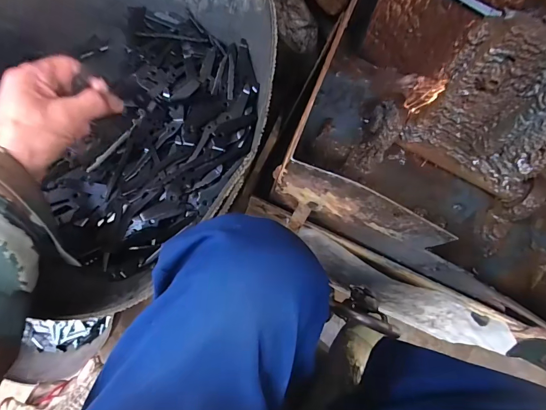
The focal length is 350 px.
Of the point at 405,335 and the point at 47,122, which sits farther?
the point at 405,335

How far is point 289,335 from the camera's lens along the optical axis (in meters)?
0.235

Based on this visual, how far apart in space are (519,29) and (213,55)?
0.328m

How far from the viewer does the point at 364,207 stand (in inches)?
13.06

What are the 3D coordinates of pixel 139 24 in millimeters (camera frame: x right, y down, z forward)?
(-183, -247, 482)

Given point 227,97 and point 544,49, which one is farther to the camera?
point 227,97

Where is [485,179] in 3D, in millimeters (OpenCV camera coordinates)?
(275, -32, 458)

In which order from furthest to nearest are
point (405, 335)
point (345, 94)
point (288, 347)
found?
point (405, 335) → point (345, 94) → point (288, 347)

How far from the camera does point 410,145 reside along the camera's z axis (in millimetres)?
466

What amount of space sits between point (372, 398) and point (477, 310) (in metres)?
0.191

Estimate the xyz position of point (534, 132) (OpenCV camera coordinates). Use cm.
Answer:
(28.6, -7.9, 38.9)

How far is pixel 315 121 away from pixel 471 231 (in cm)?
26.5

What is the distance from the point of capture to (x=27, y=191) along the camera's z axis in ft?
0.922

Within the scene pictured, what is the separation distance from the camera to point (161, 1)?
1.571 ft

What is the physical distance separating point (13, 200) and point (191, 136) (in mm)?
196

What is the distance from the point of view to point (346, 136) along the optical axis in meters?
0.497

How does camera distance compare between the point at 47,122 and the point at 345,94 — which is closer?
the point at 47,122

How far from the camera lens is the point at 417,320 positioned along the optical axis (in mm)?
539

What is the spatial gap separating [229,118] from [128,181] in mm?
141

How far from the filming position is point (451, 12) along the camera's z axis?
405mm

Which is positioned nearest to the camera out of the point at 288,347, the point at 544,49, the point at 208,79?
the point at 288,347

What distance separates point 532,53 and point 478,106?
0.071 metres

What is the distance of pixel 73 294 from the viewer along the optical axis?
1.255 feet
